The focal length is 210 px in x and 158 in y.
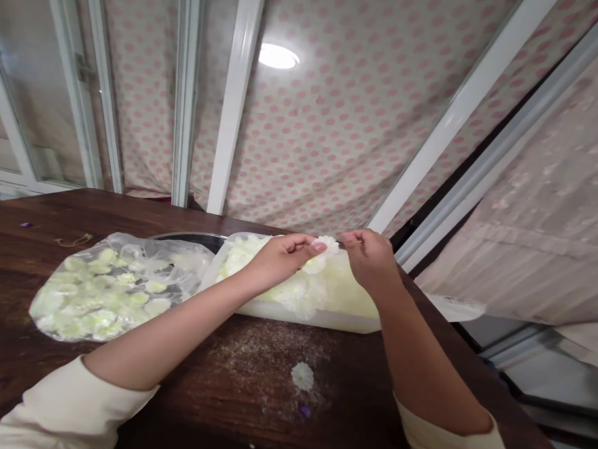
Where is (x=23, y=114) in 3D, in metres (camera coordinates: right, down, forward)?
(-0.982, -0.526, 0.644)

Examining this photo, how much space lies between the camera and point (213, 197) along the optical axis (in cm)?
74.9

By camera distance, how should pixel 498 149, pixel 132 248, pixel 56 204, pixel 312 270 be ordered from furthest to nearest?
1. pixel 498 149
2. pixel 56 204
3. pixel 132 248
4. pixel 312 270

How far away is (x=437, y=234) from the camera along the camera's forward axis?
0.798 meters

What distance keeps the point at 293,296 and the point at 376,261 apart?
0.135 meters

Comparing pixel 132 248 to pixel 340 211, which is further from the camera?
pixel 340 211

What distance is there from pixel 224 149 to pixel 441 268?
90.9cm

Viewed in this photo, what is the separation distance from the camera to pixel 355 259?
284mm

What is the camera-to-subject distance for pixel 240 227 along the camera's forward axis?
0.775m

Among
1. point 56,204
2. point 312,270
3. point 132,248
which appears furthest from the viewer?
point 56,204

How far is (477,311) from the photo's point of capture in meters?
0.709

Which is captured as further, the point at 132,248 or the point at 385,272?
the point at 132,248

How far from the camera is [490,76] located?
60.8cm

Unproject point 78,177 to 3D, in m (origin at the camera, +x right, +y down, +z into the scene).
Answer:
(-0.969, -0.273, 0.812)

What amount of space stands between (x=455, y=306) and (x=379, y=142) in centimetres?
71.4

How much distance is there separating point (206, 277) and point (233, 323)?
0.361ft

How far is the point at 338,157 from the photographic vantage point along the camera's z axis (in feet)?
2.428

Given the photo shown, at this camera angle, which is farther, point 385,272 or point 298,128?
point 298,128

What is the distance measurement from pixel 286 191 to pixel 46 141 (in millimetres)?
983

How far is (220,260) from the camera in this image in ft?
1.266

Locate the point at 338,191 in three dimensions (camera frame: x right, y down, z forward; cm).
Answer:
(14.0, -16.0, 82.3)

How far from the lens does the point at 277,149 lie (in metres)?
0.732

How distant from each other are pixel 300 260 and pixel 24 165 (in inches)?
48.11
